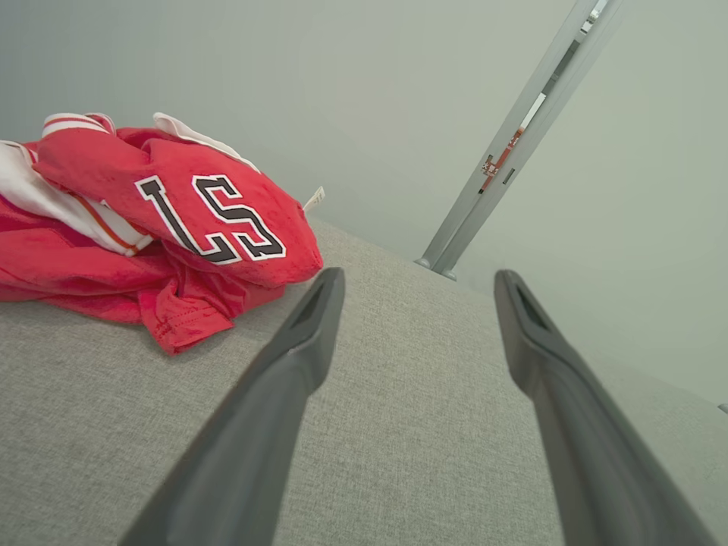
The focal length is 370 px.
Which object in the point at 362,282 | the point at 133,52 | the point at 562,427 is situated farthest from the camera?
the point at 133,52

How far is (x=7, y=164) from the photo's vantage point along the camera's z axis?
0.792 feet

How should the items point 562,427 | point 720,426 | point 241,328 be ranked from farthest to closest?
point 720,426
point 241,328
point 562,427

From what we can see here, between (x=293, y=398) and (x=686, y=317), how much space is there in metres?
1.065

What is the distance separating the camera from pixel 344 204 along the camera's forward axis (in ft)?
2.475

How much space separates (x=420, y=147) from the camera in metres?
0.682

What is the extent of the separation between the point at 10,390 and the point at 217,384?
96mm

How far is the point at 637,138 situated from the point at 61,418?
84.7cm

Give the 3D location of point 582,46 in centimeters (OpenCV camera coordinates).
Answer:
(36.7, -38.5, 56.9)

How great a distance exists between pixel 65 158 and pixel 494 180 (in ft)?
2.127

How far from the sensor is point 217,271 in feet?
0.812

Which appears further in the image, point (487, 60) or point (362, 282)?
point (487, 60)

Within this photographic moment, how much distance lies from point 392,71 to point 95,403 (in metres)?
0.621

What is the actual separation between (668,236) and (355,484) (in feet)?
2.724

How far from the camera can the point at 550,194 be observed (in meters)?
0.694

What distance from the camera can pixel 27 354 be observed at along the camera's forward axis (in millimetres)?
211

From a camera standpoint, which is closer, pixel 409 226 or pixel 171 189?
pixel 171 189

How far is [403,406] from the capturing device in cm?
27.7

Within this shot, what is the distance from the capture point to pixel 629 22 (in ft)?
1.774

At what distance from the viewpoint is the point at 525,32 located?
569 millimetres

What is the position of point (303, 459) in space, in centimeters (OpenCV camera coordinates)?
(-3.5, 10.9, 22.2)

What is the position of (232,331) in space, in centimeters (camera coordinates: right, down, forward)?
(-9.1, 4.0, 27.1)

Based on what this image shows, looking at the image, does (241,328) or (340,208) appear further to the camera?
(340,208)
